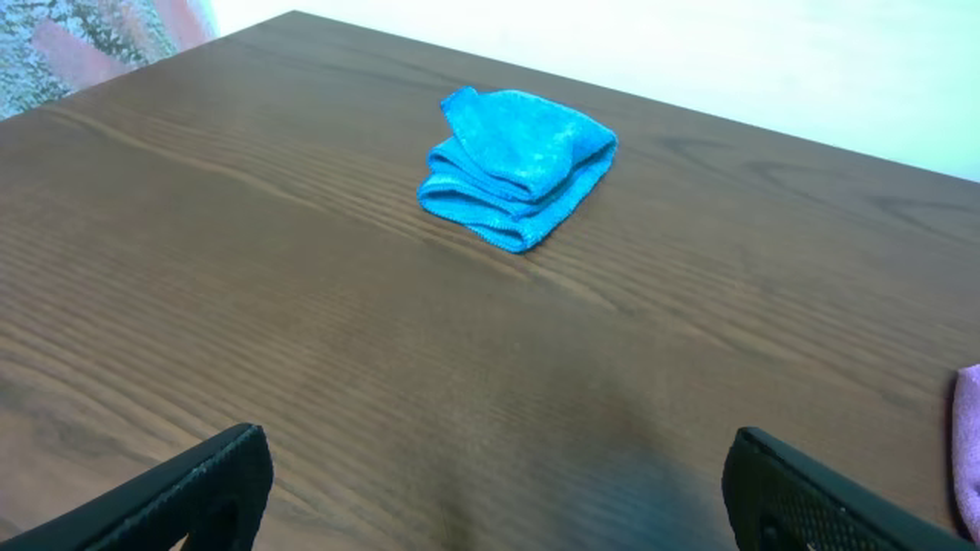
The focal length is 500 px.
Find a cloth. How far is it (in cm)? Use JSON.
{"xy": [522, 161], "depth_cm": 37.2}
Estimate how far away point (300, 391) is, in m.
0.26
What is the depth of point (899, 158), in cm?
51.8
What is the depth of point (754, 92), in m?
0.53
